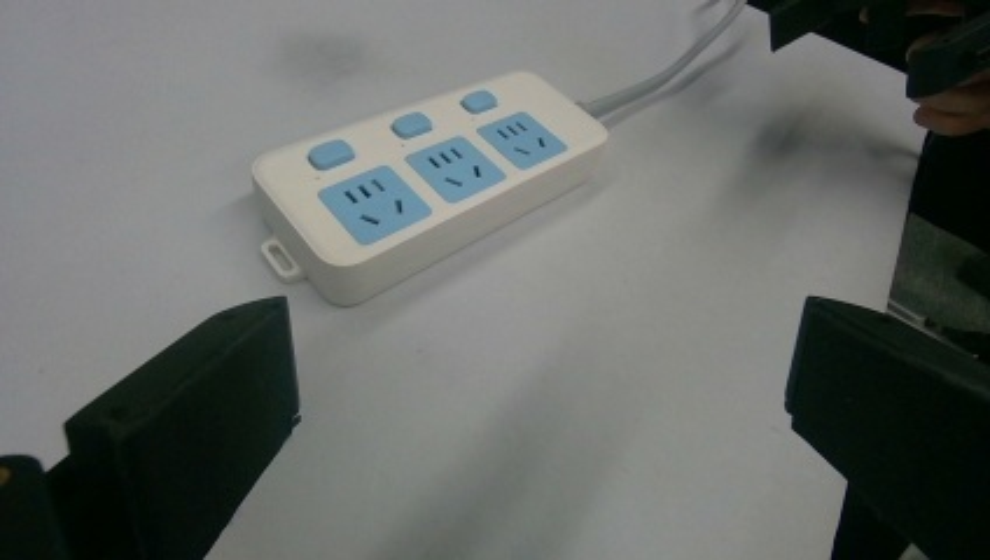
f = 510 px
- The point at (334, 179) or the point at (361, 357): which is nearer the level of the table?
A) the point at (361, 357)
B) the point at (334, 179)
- A
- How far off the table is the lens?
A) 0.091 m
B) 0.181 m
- B
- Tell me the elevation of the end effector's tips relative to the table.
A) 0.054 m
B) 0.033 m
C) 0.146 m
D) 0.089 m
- D
